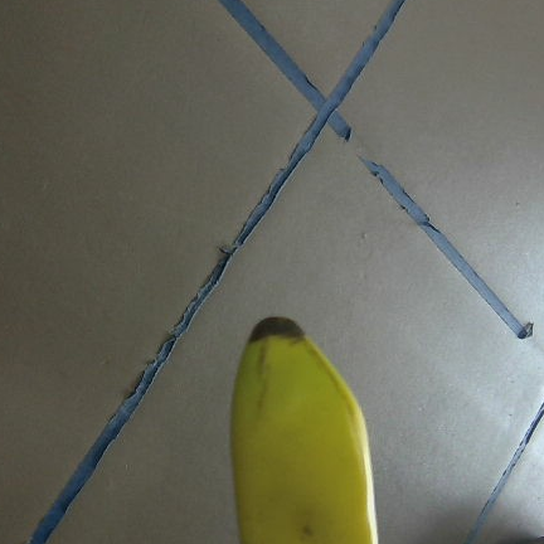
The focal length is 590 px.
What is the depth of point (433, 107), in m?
0.418
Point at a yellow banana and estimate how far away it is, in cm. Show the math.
Pixel: (300, 445)
Opposite edges: (233, 464), (368, 452)
Span in the image = sqrt((368 - 233)**2 + (464 - 452)**2) = 136 px
Physical span ~ 3.0 cm
Distance from the camera = focal length * physical span / span in the image = 590 * 3.0 / 136 = 13.0 cm
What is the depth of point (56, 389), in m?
0.318
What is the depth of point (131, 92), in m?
0.305
